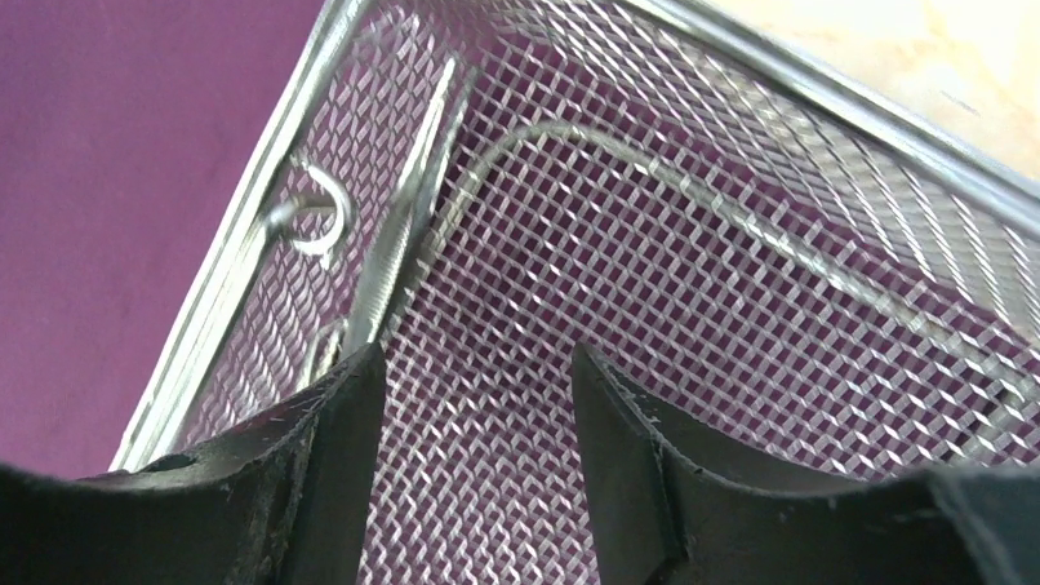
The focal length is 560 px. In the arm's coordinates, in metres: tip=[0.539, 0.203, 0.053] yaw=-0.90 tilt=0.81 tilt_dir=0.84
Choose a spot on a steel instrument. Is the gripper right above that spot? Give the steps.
Steel instrument: pixel (404, 244)
Going straight down, the gripper lands at: (492, 341)
Offset right in the image ≈ -0.026 m
Offset up in the image ≈ 0.028 m
Image right, in the arm's axes = (cos(yaw), sin(yaw)) = (cos(-0.90), sin(-0.90)) = (0.622, -0.783)
Image up, in the arm's axes = (-sin(yaw), cos(yaw)) = (0.783, 0.622)
Move = offset right × image right + offset up × image up = -0.026 × (0.622, -0.783) + 0.028 × (0.783, 0.622) = (0.006, 0.038) m
Target = tip + move = (0.539, 0.203) + (0.006, 0.038) = (0.545, 0.241) m
Distance to move = √(0.006² + 0.038²) = 0.038 m
Lined up (within 0.02 m)? 0.038 ≥ 0.02, so no
